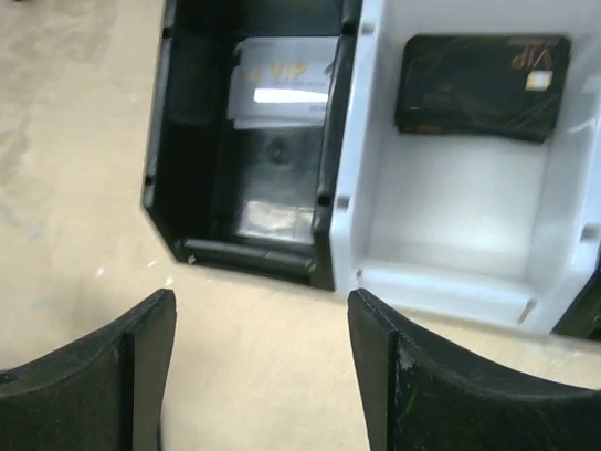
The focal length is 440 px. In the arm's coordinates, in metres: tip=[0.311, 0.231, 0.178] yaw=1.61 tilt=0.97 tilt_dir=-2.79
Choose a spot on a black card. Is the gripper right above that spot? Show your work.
Black card: pixel (484, 86)
Where the gripper would land: (343, 281)
Error right in the picture ≈ 0.076 m
Error up in the picture ≈ 0.113 m
Picture right, in the arm's axes = (cos(yaw), sin(yaw)) = (cos(1.61), sin(1.61)) = (-0.039, 0.999)
Picture up, in the arm's axes = (-sin(yaw), cos(yaw)) = (-0.999, -0.039)
Move = error right × picture right + error up × picture up = 0.076 × (-0.039, 0.999) + 0.113 × (-0.999, -0.039) = (-0.116, 0.072) m
Goal = tip + move = (0.311, 0.231) + (-0.116, 0.072) = (0.195, 0.303) m
Distance to move = √((-0.116)² + 0.072²) = 0.137 m
Lined up (within 0.02 m)? 0.137 ≥ 0.02, so no
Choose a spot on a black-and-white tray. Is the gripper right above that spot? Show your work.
Black-and-white tray: pixel (340, 202)
Where the gripper would land: (343, 281)
Error right in the picture ≈ 0.006 m
Error up in the picture ≈ 0.042 m
Picture right, in the arm's axes = (cos(yaw), sin(yaw)) = (cos(1.61), sin(1.61)) = (-0.039, 0.999)
Picture up, in the arm's axes = (-sin(yaw), cos(yaw)) = (-0.999, -0.039)
Move = error right × picture right + error up × picture up = 0.006 × (-0.039, 0.999) + 0.042 × (-0.999, -0.039) = (-0.042, 0.004) m
Goal = tip + move = (0.311, 0.231) + (-0.042, 0.004) = (0.269, 0.235) m
Distance to move = √((-0.042)² + 0.004²) = 0.042 m
Lined up (within 0.02 m)? 0.042 ≥ 0.02, so no
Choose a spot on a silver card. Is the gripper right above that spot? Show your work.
Silver card: pixel (283, 79)
Where the gripper would land: (343, 281)
Error right in the picture ≈ -0.053 m
Error up in the picture ≈ 0.142 m
Picture right, in the arm's axes = (cos(yaw), sin(yaw)) = (cos(1.61), sin(1.61)) = (-0.039, 0.999)
Picture up, in the arm's axes = (-sin(yaw), cos(yaw)) = (-0.999, -0.039)
Move = error right × picture right + error up × picture up = -0.053 × (-0.039, 0.999) + 0.142 × (-0.999, -0.039) = (-0.140, -0.058) m
Goal = tip + move = (0.311, 0.231) + (-0.140, -0.058) = (0.171, 0.173) m
Distance to move = √((-0.140)² + (-0.058)²) = 0.152 m
Lined up (within 0.02 m)? 0.152 ≥ 0.02, so no
